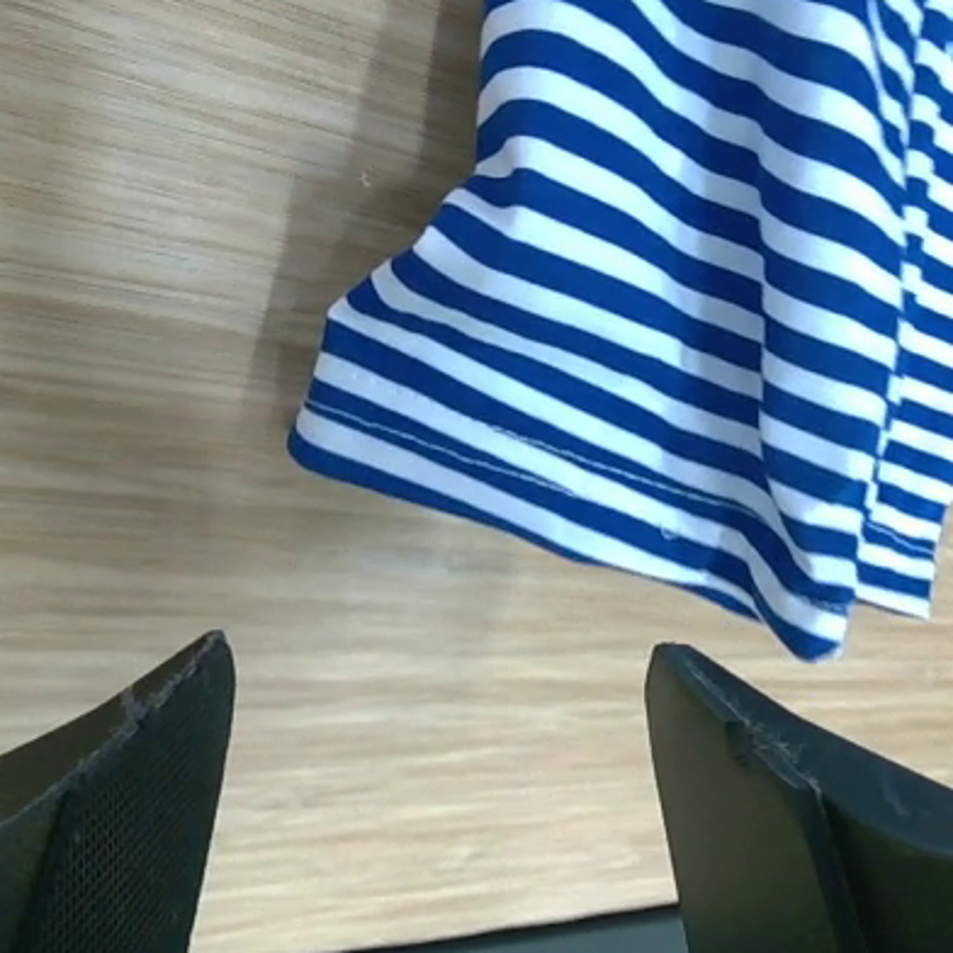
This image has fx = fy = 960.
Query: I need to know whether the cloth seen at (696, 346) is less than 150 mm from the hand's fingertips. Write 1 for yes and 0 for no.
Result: 1
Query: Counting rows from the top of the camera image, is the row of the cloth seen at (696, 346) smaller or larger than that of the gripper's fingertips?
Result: smaller
